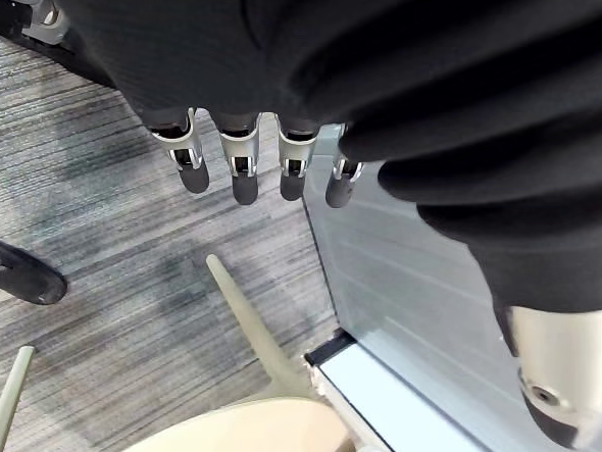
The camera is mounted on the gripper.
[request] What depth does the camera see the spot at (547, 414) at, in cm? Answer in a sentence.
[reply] The range from the camera to the spot at (547, 414) is 11.4 cm.
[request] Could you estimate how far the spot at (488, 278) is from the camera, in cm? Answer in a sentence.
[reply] The spot at (488, 278) sits 9.2 cm from the camera.
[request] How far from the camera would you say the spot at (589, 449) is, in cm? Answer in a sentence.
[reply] The camera sees the spot at (589, 449) at a depth of 35.0 cm.
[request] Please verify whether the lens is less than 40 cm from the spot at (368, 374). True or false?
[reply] false
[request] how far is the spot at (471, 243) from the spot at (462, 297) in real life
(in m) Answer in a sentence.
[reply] In the real scene, the spot at (462, 297) and the spot at (471, 243) are separated by 0.404 m, point to point.
